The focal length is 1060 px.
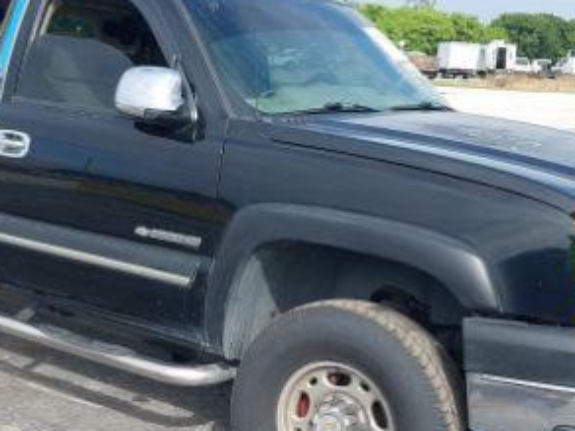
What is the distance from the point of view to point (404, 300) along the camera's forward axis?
390 centimetres

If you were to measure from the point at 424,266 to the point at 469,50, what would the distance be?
7060 cm

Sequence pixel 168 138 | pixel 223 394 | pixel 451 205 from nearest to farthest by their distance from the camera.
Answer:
1. pixel 451 205
2. pixel 168 138
3. pixel 223 394

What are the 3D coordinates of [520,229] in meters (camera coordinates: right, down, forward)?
(0.70, 0.04, 3.28)

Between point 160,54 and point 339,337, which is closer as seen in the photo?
point 339,337

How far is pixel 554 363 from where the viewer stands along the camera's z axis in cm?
322

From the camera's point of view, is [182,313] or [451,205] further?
[182,313]

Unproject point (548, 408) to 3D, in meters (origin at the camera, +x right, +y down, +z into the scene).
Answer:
(0.78, 0.58, 3.25)

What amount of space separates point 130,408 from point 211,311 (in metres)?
1.19

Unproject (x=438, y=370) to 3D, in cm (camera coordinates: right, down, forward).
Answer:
(48, 50, 342)

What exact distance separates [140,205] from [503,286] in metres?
1.46

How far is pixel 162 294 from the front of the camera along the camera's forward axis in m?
4.04

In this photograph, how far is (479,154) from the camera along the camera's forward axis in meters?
3.65

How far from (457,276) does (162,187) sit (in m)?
1.23

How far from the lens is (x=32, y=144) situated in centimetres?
437

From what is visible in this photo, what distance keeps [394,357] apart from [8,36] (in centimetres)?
233

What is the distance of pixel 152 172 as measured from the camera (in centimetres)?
402

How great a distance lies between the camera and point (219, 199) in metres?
3.84

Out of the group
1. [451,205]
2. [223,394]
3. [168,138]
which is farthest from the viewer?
[223,394]

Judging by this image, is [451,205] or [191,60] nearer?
[451,205]

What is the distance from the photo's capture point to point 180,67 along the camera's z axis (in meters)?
4.08

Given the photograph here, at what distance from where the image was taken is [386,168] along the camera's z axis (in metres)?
3.52

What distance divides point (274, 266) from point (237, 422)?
589mm
